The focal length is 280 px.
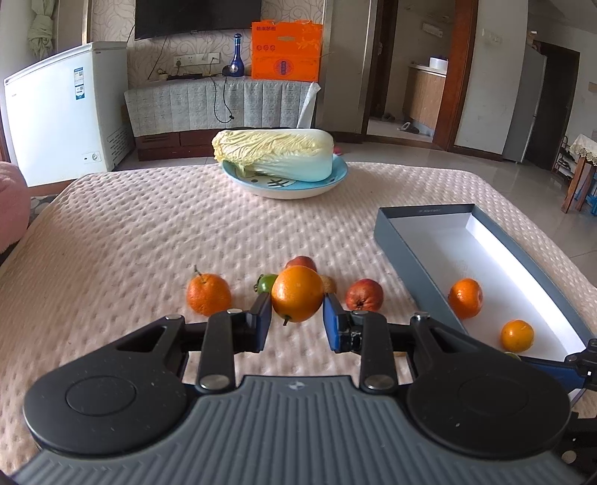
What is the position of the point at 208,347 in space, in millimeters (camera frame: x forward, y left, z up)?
(74, 26, -33)

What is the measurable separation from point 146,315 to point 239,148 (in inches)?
11.23

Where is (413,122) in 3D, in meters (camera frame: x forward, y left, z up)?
(3.028, -1.423, 1.376)

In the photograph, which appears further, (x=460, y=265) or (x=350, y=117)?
(x=350, y=117)

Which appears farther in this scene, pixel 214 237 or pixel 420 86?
pixel 420 86

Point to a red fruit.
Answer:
(302, 262)

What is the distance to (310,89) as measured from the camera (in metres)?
1.50

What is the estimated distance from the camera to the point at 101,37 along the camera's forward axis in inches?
50.82

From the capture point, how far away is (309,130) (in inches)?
16.36

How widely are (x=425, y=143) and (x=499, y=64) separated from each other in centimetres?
124.7

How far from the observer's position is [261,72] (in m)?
1.46

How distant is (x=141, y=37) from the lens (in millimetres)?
1371

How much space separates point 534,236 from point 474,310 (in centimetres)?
31.8

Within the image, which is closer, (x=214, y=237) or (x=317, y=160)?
(x=214, y=237)

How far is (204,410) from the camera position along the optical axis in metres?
0.05

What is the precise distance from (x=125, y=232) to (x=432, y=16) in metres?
3.98

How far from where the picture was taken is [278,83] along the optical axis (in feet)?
4.81

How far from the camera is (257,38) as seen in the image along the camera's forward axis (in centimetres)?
129.7
